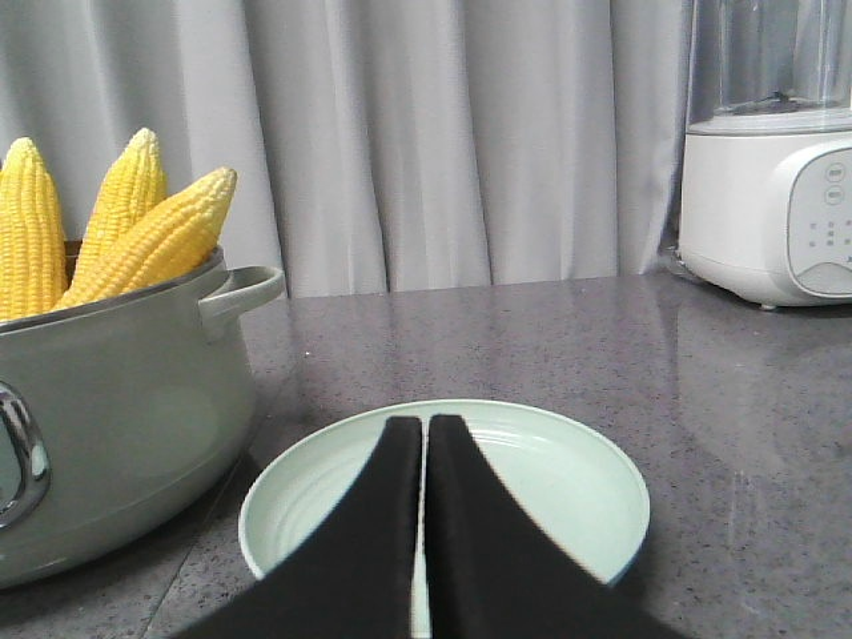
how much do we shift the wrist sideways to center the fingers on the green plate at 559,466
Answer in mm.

75 to the right

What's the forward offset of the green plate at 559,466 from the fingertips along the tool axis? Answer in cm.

20.5

